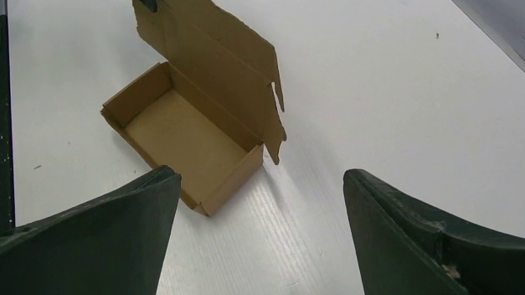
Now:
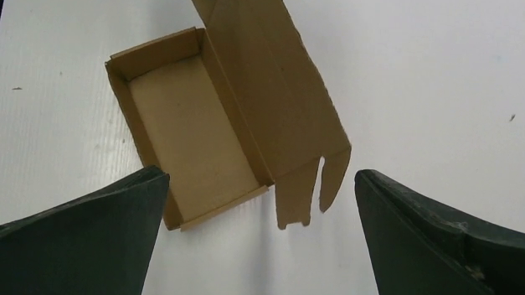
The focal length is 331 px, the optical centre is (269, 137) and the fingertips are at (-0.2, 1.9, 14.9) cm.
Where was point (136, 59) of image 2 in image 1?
[123, 103]
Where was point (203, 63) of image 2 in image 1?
[178, 92]
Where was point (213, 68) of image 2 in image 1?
[187, 90]
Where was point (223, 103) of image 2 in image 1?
[204, 112]
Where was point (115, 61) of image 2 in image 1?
[107, 108]
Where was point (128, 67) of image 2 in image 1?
[120, 113]
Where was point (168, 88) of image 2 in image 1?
[157, 120]
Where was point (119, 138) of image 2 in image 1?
[130, 171]
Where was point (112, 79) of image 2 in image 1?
[110, 124]
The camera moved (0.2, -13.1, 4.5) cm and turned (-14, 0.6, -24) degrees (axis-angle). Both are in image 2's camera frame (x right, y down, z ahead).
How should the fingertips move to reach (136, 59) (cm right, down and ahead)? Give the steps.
In image 1: (123, 103)
Lens distortion: small
Without the rotation = (123, 103) rotated by (14, -0.6, 24) degrees = (153, -45)
Parallax in y = -45 - 59 = -104 px
Pixels from centre = -45 - 137 = -182 px
Depth = (focal length * move down - pixels from centre * move ahead) / parallax = (331 * (-13.1) - (-182) * 4.5) / (-104) = (-4336.1 - (-819)) / (-104) = -3517.1 / (-104) = 33.8 cm
Right of the camera: about -13.8 cm
Down from the camera: about -8.1 cm
Offset = (right, down, depth) - fingertips = (-13.8, -8.1, 33.8) - (-0.2, 1.9, 14.9) = (-13.6, -10.0, 18.9) cm
Would closing now pinch that exact spot? no
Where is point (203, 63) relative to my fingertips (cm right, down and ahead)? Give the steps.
In image 1: (178, 92)
Lens distortion: small
Without the rotation = (178, 92) rotated by (14, -0.6, 24) degrees = (213, -31)
Parallax in y = -31 - 63 = -94 px
Pixels from centre = -31 - 137 = -168 px
Depth = (focal length * move down - pixels from centre * move ahead) / parallax = (331 * (-13.1) - (-168) * 4.5) / (-94) = (-4336.1 - (-756)) / (-94) = -3580.1 / (-94) = 38.1 cm
Right of the camera = (x - centre x) * depth / focal length = (203 - 269) * 38.1 / 331 = -7.6 cm
Down from the camera = (y - centre y) * depth / focal length = (63 - 137) * 38.1 / 331 = -8.5 cm
Offset = (right, down, depth) - fingertips = (-7.6, -8.5, 38.1) - (-0.2, 1.9, 14.9) = (-7.4, -10.4, 23.2) cm
Would closing now pinch that exact spot? no
